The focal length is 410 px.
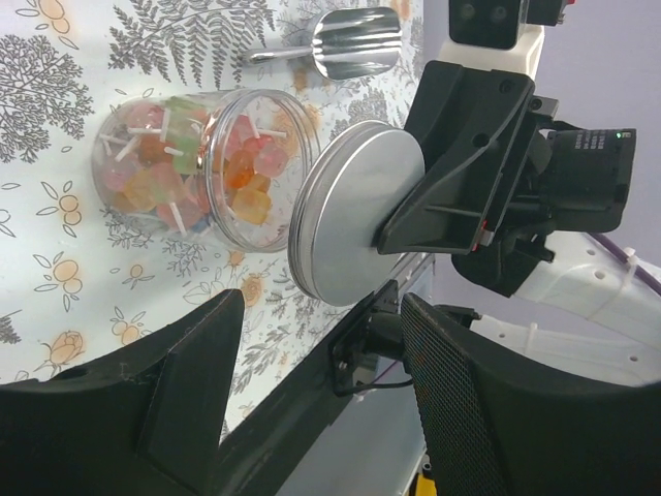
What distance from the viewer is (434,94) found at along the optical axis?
23.1 cm

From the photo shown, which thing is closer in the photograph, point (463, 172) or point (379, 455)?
point (463, 172)

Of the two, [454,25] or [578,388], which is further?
[454,25]

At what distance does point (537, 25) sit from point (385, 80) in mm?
313

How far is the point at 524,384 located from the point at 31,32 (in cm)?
24.8

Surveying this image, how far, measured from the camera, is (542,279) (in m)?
0.335

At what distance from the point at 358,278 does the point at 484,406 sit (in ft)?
0.395

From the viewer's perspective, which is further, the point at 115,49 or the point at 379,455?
the point at 379,455

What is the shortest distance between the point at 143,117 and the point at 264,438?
0.318 metres

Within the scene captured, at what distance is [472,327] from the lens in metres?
0.483

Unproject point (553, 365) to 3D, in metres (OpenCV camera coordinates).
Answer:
(0.239, 0.117, 0.415)

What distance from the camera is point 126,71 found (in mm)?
233

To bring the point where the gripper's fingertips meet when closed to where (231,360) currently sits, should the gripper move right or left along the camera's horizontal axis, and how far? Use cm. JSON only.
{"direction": "left", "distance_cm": 2.9}

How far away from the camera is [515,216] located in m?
0.308

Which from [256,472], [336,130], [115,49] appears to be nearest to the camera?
[115,49]

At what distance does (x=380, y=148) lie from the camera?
0.164 meters

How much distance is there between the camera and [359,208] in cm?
16.9

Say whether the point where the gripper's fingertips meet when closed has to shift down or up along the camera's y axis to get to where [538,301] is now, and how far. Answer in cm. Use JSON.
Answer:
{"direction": "down", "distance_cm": 2.5}

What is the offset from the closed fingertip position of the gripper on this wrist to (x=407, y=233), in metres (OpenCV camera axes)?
(0.043, -0.027, 0.049)

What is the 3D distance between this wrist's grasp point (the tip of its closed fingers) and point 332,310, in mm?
337

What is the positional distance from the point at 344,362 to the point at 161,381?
449 mm

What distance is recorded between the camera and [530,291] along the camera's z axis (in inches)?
13.67

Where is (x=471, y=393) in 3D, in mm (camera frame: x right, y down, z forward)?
(29, 28, 79)

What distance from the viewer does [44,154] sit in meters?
0.203

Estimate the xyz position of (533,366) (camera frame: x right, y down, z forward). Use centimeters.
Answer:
(4.3, 2.3, 8.2)

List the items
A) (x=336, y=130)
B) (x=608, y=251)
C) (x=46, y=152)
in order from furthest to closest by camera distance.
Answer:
(x=336, y=130)
(x=608, y=251)
(x=46, y=152)

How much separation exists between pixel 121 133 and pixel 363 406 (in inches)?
20.36
